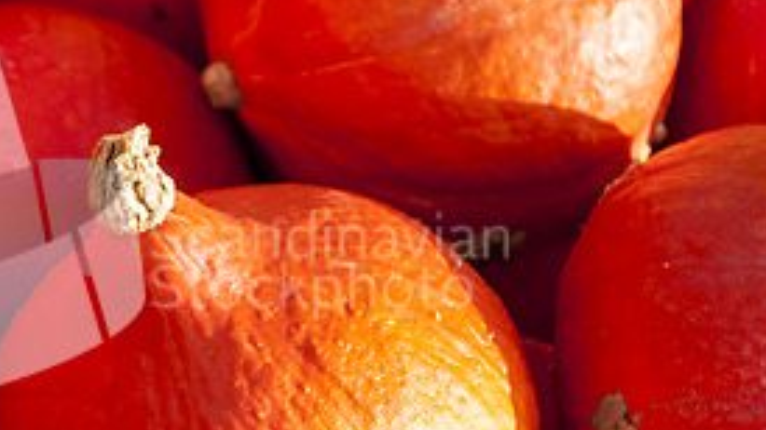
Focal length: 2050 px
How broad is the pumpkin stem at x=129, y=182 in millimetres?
~25 mm
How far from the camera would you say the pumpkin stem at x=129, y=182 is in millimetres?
~610 mm
